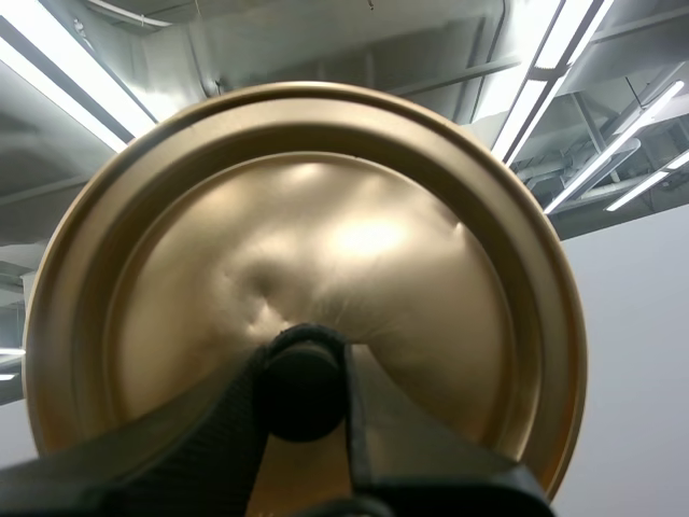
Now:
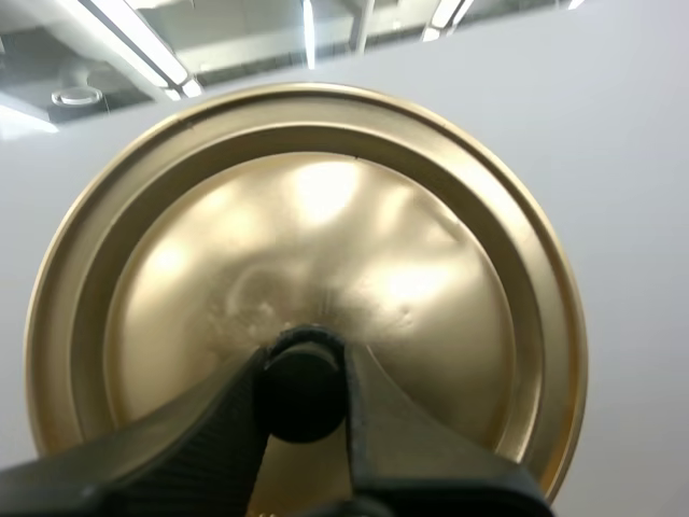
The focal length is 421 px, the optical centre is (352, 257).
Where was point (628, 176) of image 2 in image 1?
out of view
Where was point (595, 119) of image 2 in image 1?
[670, 343]
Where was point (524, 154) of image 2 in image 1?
[604, 380]
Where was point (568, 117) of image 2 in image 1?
[642, 344]
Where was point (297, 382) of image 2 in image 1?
moved
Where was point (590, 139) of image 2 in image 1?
[669, 363]
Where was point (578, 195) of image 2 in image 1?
[671, 420]
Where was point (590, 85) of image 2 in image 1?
[656, 313]
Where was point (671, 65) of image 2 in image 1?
out of view
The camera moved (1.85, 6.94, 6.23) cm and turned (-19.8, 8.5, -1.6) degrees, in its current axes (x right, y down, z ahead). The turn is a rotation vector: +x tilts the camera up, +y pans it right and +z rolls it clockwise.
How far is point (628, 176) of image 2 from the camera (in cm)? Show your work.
Same point in image 1: out of view, so can't triangulate
Depth ≈ 38.3 cm
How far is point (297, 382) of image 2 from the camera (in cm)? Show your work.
Same point in image 1: it moved, so can't triangulate
Depth ≈ 11.1 cm
